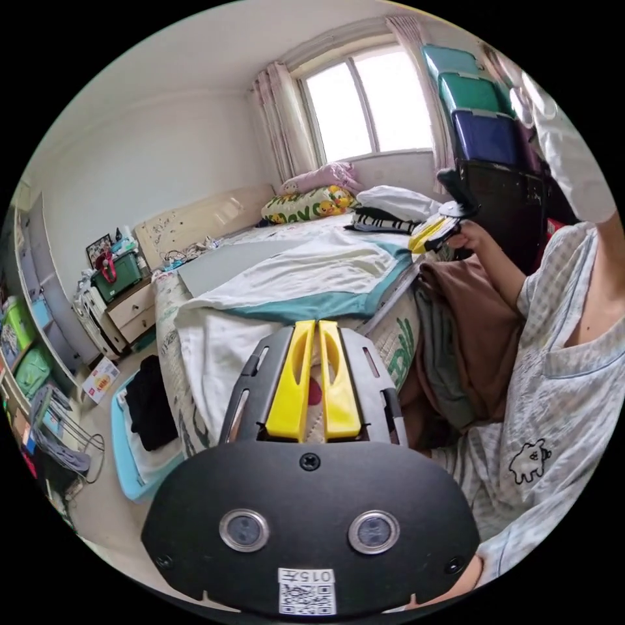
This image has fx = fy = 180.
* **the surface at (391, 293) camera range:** 35 cm
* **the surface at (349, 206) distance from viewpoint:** 188 cm
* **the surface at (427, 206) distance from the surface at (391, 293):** 64 cm
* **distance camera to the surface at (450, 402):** 43 cm
